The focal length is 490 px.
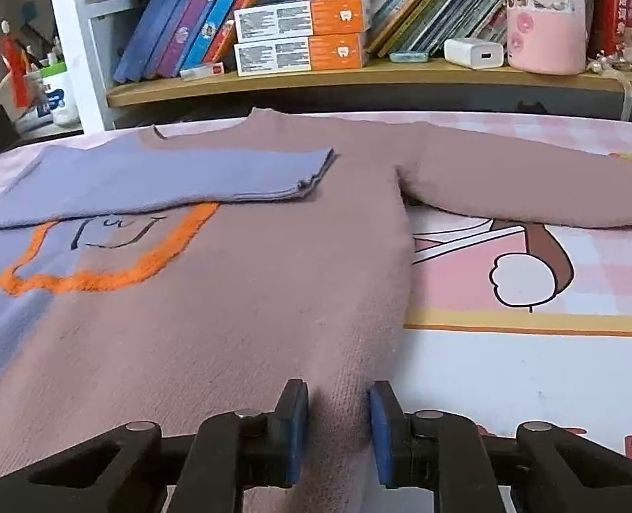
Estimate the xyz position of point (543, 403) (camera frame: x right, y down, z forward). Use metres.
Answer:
(0.082, 0.053, 0.160)

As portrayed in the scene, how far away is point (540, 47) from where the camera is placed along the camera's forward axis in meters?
0.422

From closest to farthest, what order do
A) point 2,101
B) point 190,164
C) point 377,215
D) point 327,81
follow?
point 377,215 → point 190,164 → point 327,81 → point 2,101

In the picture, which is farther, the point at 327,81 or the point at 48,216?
the point at 327,81

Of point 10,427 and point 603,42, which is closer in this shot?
point 10,427

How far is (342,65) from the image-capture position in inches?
20.16

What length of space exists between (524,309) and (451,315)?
0.109ft

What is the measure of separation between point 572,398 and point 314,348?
0.097m

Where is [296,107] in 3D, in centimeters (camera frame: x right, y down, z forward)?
(-2.5, -18.2, 58.7)

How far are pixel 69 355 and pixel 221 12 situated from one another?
20.40 inches

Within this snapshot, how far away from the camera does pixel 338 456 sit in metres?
0.123

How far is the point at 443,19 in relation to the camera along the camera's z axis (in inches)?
19.75

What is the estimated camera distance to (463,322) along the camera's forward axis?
0.674 ft

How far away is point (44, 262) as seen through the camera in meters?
0.286

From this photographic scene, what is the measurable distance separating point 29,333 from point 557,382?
0.223 metres

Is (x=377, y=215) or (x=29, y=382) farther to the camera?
(x=377, y=215)

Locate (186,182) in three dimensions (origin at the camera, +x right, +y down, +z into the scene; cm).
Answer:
(-9.4, -5.4, 35.0)

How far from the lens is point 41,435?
0.142m

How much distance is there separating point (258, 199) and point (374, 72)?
0.261 m

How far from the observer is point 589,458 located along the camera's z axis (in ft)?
0.225

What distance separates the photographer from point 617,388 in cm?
15.8

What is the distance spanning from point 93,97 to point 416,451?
62.6 centimetres

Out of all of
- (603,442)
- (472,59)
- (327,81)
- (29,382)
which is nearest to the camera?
(603,442)
